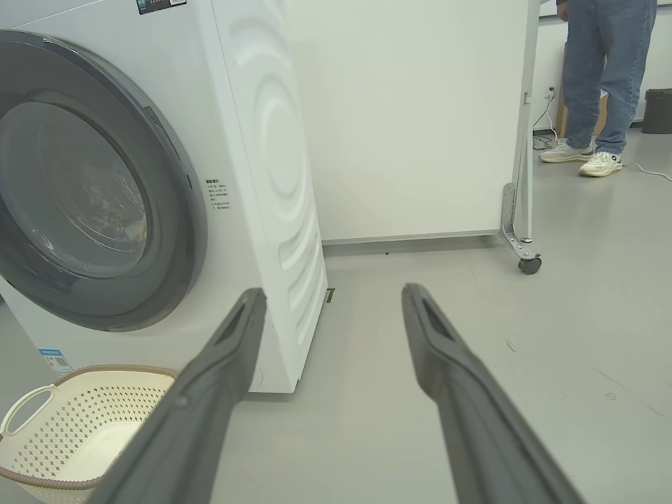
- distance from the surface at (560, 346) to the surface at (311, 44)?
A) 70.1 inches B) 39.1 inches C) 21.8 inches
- B
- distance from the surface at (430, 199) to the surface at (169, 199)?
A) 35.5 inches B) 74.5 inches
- A
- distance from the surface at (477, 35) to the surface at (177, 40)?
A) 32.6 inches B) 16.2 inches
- A
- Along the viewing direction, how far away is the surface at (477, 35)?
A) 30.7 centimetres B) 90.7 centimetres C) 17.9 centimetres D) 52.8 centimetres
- B
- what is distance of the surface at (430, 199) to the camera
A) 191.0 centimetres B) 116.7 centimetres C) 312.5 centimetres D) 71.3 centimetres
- B
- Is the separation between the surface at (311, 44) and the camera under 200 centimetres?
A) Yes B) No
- A
